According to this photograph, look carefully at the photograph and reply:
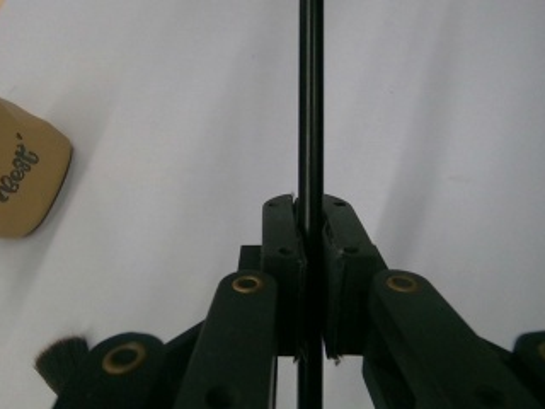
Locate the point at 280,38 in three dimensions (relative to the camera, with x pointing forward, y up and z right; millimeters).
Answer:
(216, 97, 4)

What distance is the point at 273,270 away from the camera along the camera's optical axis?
0.072m

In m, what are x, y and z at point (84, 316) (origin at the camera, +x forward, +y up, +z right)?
(0.201, -0.062, -0.104)

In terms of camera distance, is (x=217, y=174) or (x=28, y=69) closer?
(x=217, y=174)

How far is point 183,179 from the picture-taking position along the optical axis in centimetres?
20.7

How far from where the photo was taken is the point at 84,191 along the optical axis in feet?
0.760

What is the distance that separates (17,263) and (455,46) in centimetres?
28.0

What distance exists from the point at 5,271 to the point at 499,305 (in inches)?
10.76

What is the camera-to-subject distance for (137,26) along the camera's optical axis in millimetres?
268

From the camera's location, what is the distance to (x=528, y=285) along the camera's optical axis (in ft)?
0.444

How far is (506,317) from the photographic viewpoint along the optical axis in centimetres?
13.5

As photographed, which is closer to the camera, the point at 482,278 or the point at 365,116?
the point at 482,278

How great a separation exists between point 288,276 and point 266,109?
14.6 cm

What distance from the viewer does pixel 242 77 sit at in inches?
8.50

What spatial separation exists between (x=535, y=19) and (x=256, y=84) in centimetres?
13.5

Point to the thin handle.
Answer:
(310, 103)

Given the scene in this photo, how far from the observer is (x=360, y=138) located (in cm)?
17.8

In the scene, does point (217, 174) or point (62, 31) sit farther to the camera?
point (62, 31)
